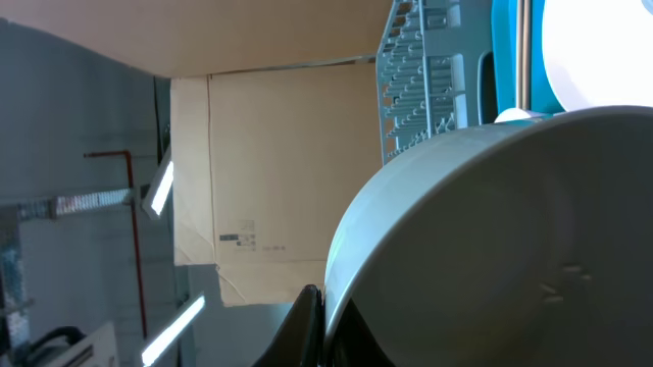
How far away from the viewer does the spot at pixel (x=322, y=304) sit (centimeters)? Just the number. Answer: 8.6
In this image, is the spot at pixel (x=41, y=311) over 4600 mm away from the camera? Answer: No
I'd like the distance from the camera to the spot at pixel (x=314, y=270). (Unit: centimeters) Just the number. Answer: 114.0
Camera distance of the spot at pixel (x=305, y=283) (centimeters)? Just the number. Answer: 114.4
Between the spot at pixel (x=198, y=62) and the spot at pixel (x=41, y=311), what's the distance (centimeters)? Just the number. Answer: 305.7
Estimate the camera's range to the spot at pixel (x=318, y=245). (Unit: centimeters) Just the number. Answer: 113.6
